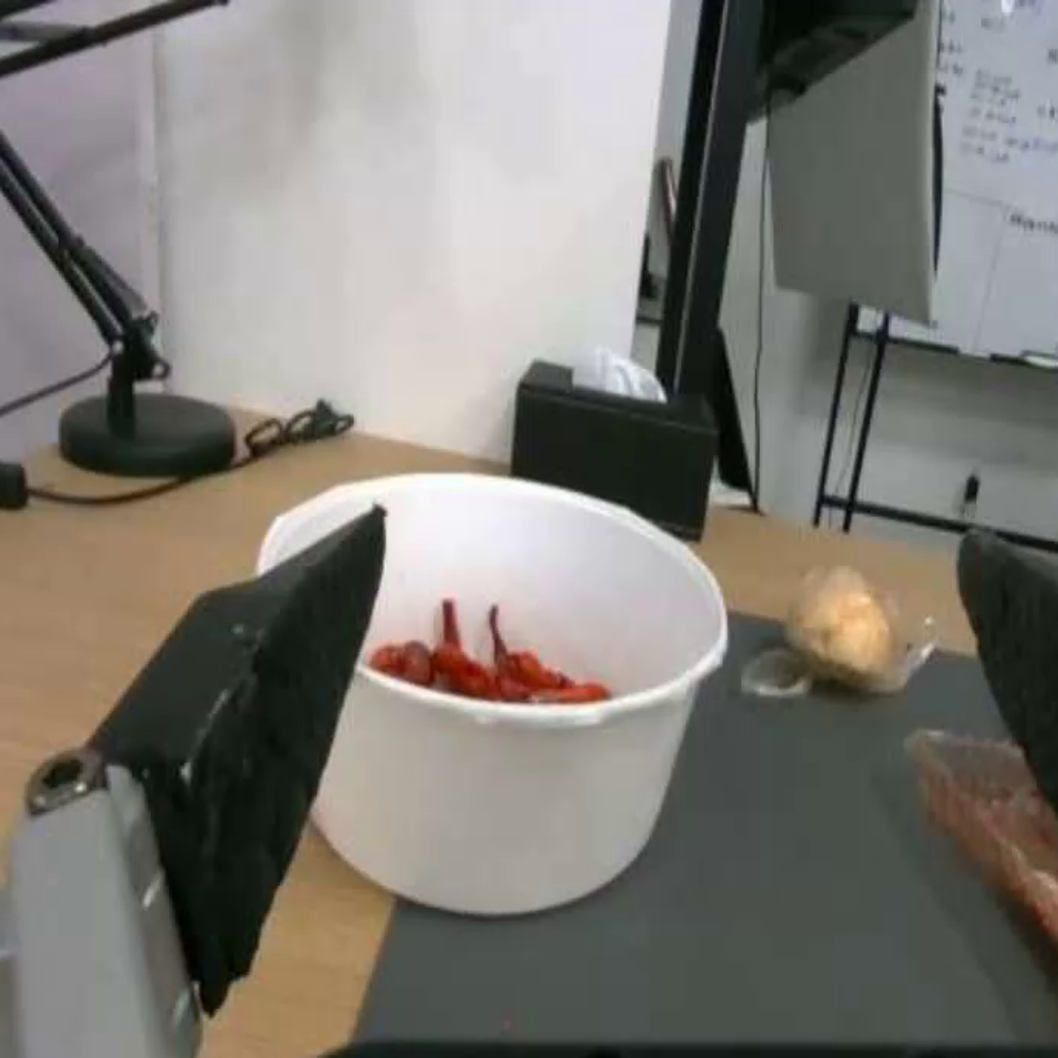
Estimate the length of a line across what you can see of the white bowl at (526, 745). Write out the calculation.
Real size ≈ 22.1 cm
Edges: (466, 475), (561, 901)
Size in the image = √((561 - 466)² + (901 - 475)²) = 436 px
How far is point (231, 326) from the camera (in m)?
0.855
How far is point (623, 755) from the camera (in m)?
0.308
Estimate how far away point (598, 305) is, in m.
0.834
